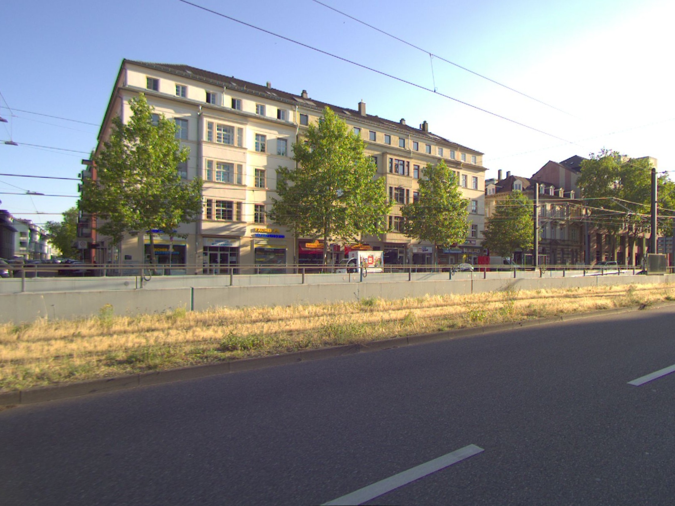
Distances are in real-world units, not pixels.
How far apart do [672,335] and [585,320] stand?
1.70 meters

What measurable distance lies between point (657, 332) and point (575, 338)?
222 cm

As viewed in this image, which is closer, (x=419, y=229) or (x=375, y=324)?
(x=375, y=324)

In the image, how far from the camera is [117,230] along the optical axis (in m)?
35.4

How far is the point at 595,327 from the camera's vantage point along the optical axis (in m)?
8.27

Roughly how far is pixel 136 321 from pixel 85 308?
1245mm

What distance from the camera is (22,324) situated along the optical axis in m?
7.59

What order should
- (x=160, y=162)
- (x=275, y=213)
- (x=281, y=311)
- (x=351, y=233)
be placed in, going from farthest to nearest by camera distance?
(x=351, y=233) > (x=275, y=213) > (x=160, y=162) > (x=281, y=311)

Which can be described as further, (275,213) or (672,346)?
(275,213)

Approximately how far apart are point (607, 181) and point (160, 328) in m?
83.0

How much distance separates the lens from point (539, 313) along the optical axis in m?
9.26

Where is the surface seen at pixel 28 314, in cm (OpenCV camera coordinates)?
(-573, 110, 804)

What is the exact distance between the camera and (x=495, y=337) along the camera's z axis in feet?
23.4

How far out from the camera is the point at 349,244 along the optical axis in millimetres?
47059

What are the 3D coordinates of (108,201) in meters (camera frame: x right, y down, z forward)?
(-14.53, -3.13, 27.23)

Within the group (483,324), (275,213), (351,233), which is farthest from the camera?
(351,233)

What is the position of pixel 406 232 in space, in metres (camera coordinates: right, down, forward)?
(7.72, -2.13, 45.79)

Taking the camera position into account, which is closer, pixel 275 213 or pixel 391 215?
pixel 275 213

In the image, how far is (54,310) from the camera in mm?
8277

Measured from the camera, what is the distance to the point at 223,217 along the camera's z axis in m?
39.0

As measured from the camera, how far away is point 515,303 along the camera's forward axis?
35.5ft

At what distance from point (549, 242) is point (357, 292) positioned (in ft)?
240

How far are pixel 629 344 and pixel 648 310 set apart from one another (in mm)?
5479
